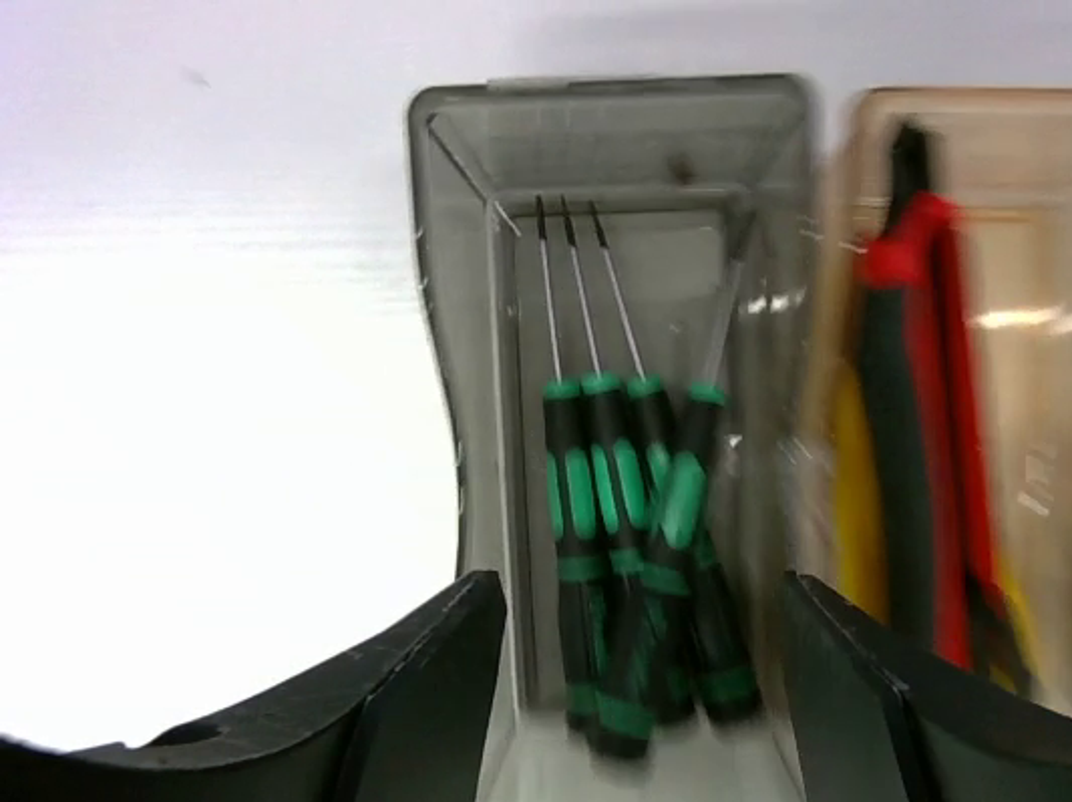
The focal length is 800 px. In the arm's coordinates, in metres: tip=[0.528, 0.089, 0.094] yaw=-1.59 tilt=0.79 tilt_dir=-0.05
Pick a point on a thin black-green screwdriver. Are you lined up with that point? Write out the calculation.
Thin black-green screwdriver: pixel (721, 658)
Spot straight below the gripper: (635, 546)
Error right in the picture ≈ 0.022 m
Error up in the picture ≈ -0.029 m
Picture right, in the arm's axes = (cos(yaw), sin(yaw)) = (cos(-1.59), sin(-1.59)) = (-0.019, -1.000)
Picture up, in the arm's axes = (-sin(yaw), cos(yaw)) = (1.000, -0.019)
Move = error right * picture right + error up * picture up = 0.022 * (-0.019, -1.000) + (-0.029) * (1.000, -0.019) = (-0.029, -0.021) m
Target = tip + move = (0.528, 0.089) + (-0.029, -0.021) = (0.499, 0.068) m
Distance to move = sqrt((-0.029)^2 + (-0.021)^2) = 0.036 m
Lined up (within 0.02 m)? 0.036 >= 0.02, so no
